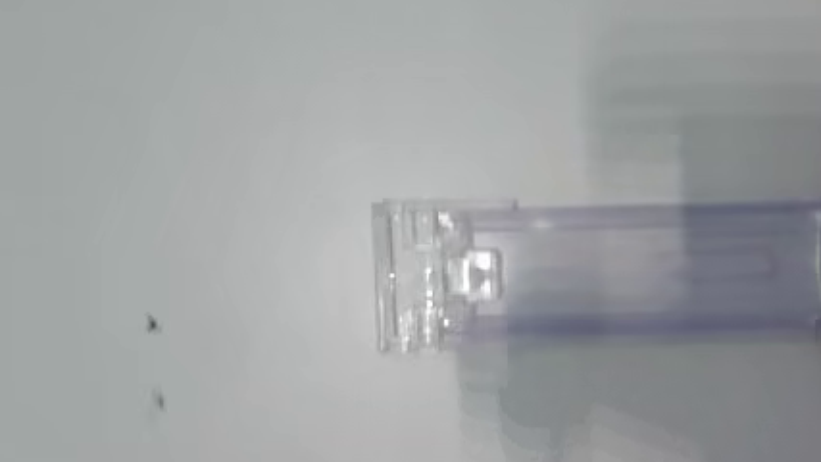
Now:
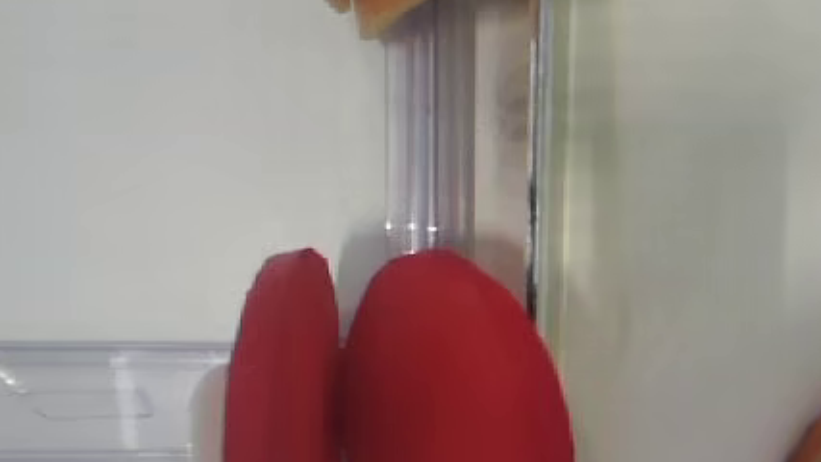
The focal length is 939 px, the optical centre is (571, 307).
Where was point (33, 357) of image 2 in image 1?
[665, 223]
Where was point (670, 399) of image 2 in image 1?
out of view
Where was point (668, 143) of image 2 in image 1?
out of view
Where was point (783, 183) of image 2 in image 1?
out of view
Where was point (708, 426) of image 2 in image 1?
out of view
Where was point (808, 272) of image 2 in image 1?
out of view
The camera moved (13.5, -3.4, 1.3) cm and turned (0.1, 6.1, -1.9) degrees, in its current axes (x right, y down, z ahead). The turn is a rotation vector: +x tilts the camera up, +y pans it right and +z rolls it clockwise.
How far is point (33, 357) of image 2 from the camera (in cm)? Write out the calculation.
Match in image 1: (665, 223)
Lens distortion: small
Without the rotation = (665, 223) rotated by (-0.1, -6.1, 1.9) degrees = (567, 227)
Shift in x = 567 - 33 = 534 px
Pixels from centre = 567 - 571 = -4 px
Depth = (focal length · move right - pixels from centre · move ahead) / shift = (939 · 13.5 - (-4) · 1.3) / 534 = (12676.5 - (-5.2)) / 534 = 12681.7 / 534 = 23.7 cm
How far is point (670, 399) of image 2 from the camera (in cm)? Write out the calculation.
Match in image 1: out of view, so can't triangulate
Depth ≈ 25.5 cm
